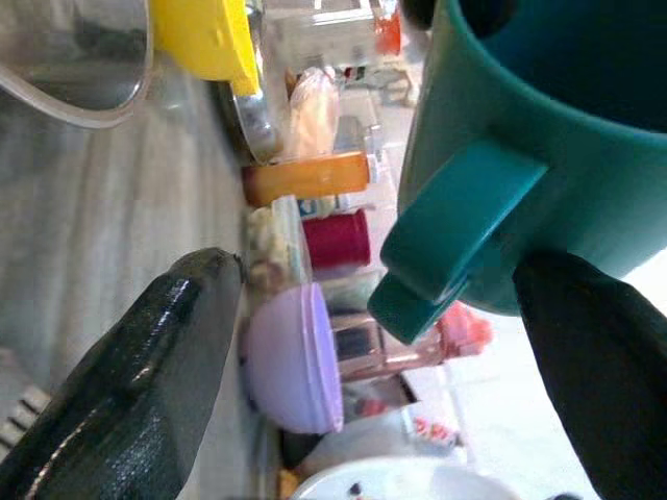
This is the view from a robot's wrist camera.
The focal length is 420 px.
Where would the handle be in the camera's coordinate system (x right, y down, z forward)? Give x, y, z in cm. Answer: (1.9, -0.1, 7.8)
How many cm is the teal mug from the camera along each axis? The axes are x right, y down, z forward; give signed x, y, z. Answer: (3.8, -1.9, 7.6)
